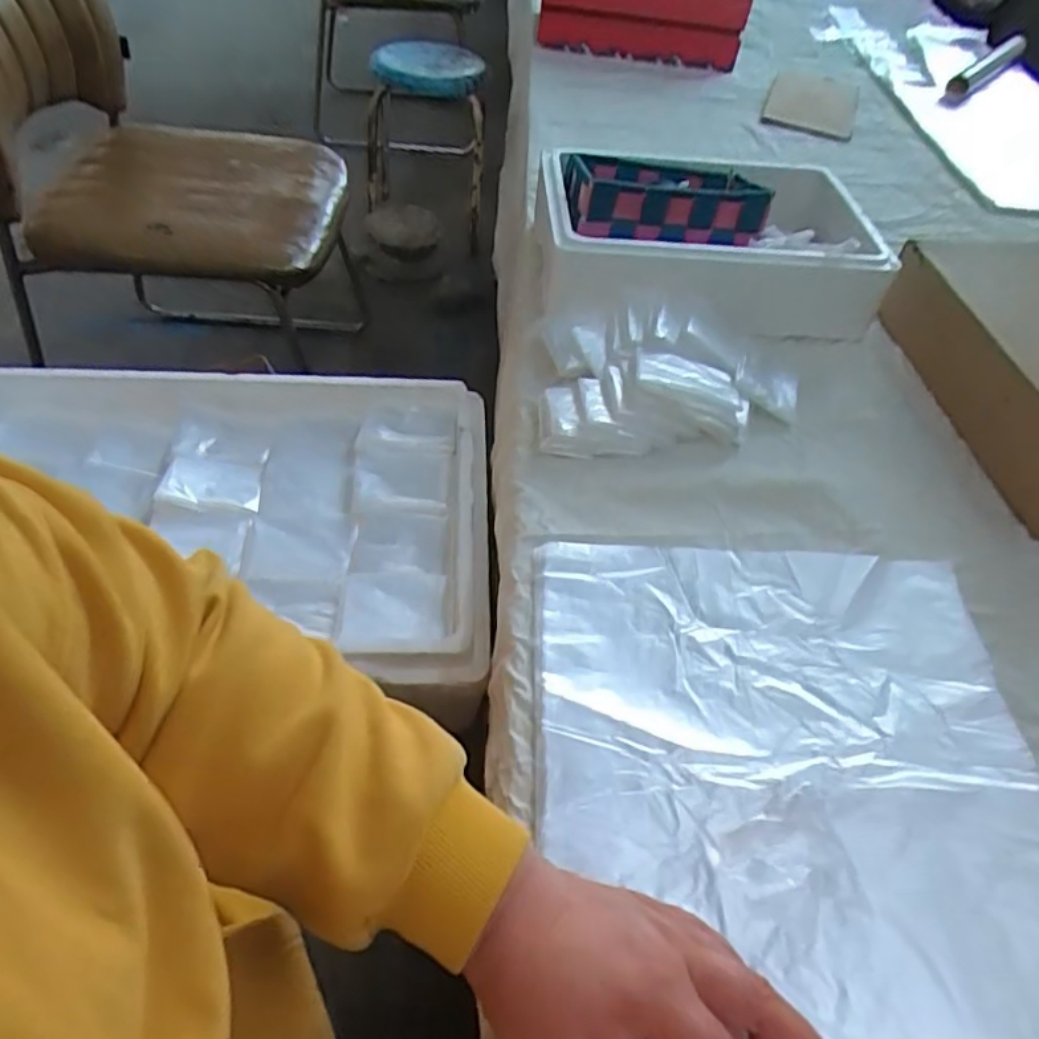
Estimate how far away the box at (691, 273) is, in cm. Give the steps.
Opposite edges: (534, 232), (899, 262)
Physical span ~ 37.8 cm
Apparent span = sqrt((899 - 534)**2 + (262 - 232)**2) = 366 px
Focal length ~ 740 px
Distance from the camera = focal length * physical span / apparent span = 740 * 37.8 / 366 = 76.4 cm
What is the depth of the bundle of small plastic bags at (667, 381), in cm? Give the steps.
Opposite edges: (539, 400), (798, 390)
Physical span ~ 22.3 cm
Apparent span = sqrt((798 - 539)**2 + (400 - 390)**2) = 259 px
Distance from the camera = focal length * physical span / apparent span = 740 * 22.3 / 259 = 63.7 cm
